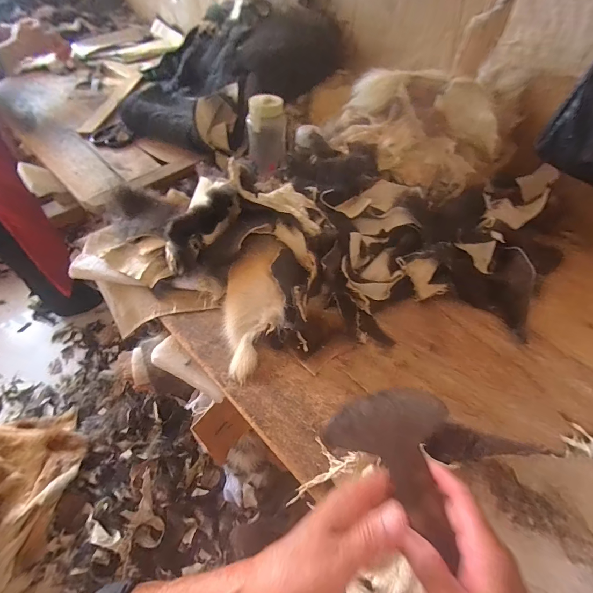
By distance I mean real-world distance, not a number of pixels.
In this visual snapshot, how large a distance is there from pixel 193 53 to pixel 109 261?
69.2 centimetres

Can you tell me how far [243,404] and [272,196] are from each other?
337 mm

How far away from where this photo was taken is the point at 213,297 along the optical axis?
547 millimetres

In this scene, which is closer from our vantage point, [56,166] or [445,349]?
[445,349]

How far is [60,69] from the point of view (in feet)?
3.94

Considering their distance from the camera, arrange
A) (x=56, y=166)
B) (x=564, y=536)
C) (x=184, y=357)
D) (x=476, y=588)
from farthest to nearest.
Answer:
(x=56, y=166) → (x=184, y=357) → (x=564, y=536) → (x=476, y=588)

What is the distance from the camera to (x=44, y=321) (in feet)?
5.63

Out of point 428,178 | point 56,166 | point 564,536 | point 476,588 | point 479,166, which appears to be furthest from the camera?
point 56,166

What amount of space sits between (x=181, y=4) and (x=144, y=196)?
111.6 centimetres

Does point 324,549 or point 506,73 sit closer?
point 324,549

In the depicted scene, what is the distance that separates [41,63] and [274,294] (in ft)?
4.37

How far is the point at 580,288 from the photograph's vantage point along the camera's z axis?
24.64 inches

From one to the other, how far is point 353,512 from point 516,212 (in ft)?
2.26

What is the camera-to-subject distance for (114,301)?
1.998 feet

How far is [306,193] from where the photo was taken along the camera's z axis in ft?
1.92

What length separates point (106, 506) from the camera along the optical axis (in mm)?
1105

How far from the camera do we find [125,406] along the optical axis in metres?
1.33

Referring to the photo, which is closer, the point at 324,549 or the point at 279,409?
the point at 324,549

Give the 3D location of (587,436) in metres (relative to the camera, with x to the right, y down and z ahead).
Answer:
(0.383, 0.184, 0.439)

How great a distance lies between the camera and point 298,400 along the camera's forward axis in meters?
0.46

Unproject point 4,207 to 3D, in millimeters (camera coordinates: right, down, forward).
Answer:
(-1111, -338, 1271)

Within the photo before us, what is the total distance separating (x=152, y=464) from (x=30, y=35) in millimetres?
1470

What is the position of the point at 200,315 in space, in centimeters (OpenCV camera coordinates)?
(-15.7, 3.1, 54.7)
